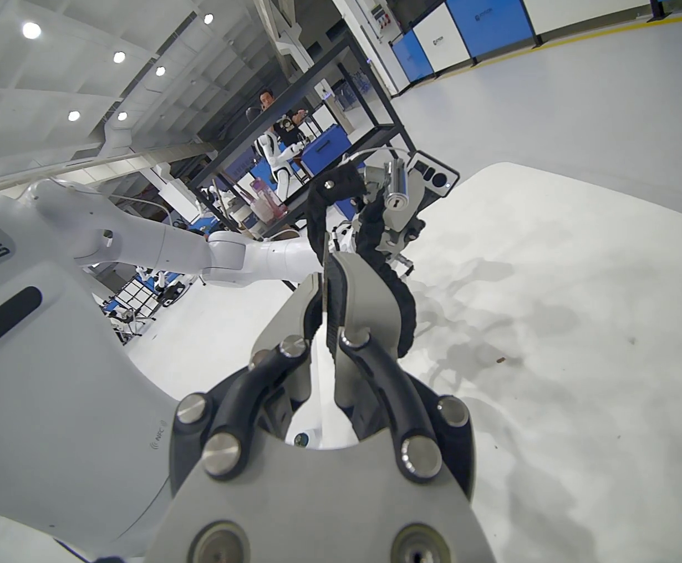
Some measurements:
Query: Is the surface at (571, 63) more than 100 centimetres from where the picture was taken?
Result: Yep
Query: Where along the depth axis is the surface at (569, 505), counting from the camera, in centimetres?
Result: About 22.0 centimetres.
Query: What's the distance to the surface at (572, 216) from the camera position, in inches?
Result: Approximately 16.4 inches.
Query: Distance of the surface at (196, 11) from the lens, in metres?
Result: 3.983 metres, roughly.
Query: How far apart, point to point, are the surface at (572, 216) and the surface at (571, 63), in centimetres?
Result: The distance is about 322.7 centimetres.
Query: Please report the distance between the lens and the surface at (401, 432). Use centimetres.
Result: Around 6.3 centimetres.
